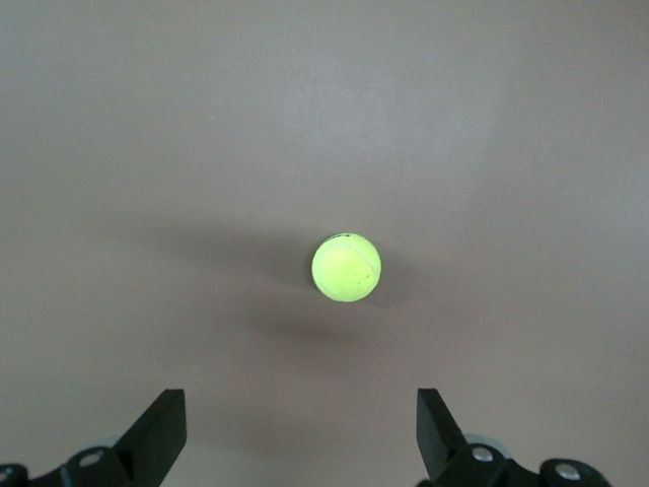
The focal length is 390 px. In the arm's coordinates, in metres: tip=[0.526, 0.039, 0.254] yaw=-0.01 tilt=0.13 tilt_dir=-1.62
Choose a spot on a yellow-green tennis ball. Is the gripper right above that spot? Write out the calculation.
Yellow-green tennis ball: pixel (346, 268)
Going straight down, the gripper lands at: (317, 266)
Offset right in the picture ≈ 0.027 m
Offset up in the picture ≈ -0.001 m
Picture right, in the arm's axes = (cos(yaw), sin(yaw)) = (cos(-0.01), sin(-0.01)) = (1.000, -0.010)
Picture up, in the arm's axes = (-sin(yaw), cos(yaw)) = (0.010, 1.000)
Move = offset right × picture right + offset up × picture up = 0.027 × (1.000, -0.010) + (-0.001) × (0.010, 1.000) = (0.027, -0.001) m
Goal = tip + move = (0.526, 0.039) + (0.027, -0.001) = (0.553, 0.038) m
Length of the move = √(0.027² + (-0.001)²) = 0.027 m
Lined up (within 0.02 m)? 0.027 ≥ 0.02, so no
